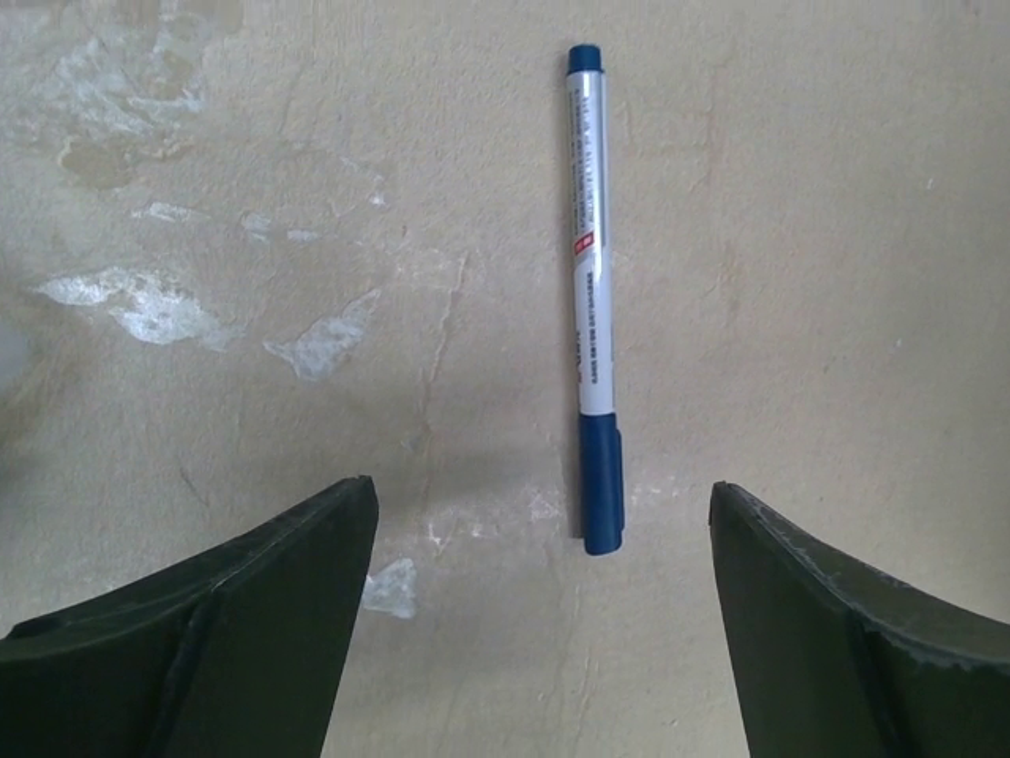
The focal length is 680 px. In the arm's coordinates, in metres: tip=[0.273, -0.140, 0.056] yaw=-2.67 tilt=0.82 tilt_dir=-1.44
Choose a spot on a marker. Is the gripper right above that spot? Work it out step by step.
Marker: at (586, 79)
Going straight down, the gripper lands at: (487, 456)
Gap right in the image ≈ 0.024 m
Gap up in the image ≈ 0.104 m
Image right, in the arm's axes = (cos(yaw), sin(yaw)) = (cos(-2.67), sin(-2.67)) = (-0.891, -0.454)
Image up, in the arm's axes = (-sin(yaw), cos(yaw)) = (0.454, -0.891)
Move = gap right × image right + gap up × image up = 0.024 × (-0.891, -0.454) + 0.104 × (0.454, -0.891) = (0.026, -0.104) m
Goal = tip + move = (0.273, -0.140) + (0.026, -0.104) = (0.299, -0.244) m
Length of the move = √(0.026² + (-0.104)²) = 0.107 m
Lined up (within 0.02 m)? 0.107 ≥ 0.02, so no
